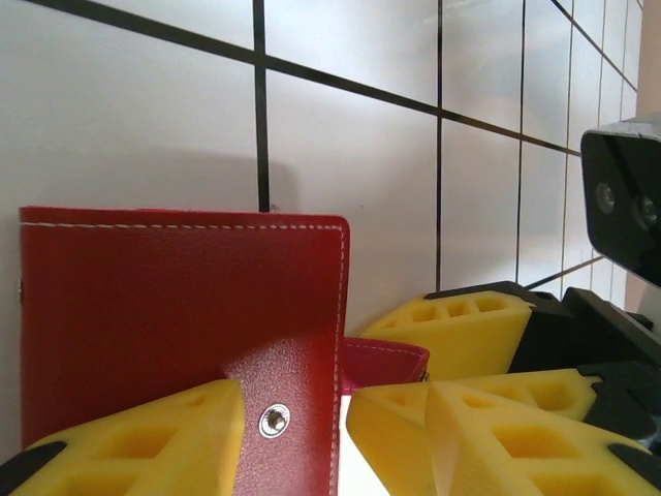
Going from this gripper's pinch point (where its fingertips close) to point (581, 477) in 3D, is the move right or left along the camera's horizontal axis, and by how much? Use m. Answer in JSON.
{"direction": "right", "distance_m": 0.034}

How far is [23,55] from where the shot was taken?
7.9 cm

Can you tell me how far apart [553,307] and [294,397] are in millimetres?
101

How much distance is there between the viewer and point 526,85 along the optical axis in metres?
0.258

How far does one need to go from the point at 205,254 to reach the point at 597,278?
0.461 m

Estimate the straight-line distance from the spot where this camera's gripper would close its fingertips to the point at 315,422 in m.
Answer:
0.022

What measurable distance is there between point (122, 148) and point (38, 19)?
0.028 m

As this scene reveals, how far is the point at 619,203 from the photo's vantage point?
12.5cm

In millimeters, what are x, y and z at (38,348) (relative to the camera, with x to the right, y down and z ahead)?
(-53, 18, 74)

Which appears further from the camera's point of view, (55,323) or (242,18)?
(242,18)

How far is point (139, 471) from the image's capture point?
57 mm

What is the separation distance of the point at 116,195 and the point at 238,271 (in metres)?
0.032

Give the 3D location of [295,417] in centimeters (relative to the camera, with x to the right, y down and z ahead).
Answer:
(-0.9, 4.4, 10.7)

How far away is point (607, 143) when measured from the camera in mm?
123

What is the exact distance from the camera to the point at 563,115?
31.4cm

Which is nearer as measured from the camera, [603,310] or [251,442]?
[251,442]

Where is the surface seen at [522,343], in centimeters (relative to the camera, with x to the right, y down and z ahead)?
(6.9, 3.3, 14.4)

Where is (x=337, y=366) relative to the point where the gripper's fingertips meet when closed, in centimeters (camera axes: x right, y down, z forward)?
(0.1, -0.2, 2.0)

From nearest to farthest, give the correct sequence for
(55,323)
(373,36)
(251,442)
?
(55,323), (251,442), (373,36)

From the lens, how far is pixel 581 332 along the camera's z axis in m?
0.141

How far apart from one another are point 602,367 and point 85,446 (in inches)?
4.74

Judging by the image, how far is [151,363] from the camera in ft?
0.273

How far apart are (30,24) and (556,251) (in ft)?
1.127

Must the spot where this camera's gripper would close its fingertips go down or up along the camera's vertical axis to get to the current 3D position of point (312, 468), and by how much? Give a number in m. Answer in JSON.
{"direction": "down", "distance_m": 0.027}

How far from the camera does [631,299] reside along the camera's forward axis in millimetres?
558

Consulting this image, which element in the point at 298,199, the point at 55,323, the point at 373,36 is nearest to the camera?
the point at 55,323

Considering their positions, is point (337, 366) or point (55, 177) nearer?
point (55, 177)
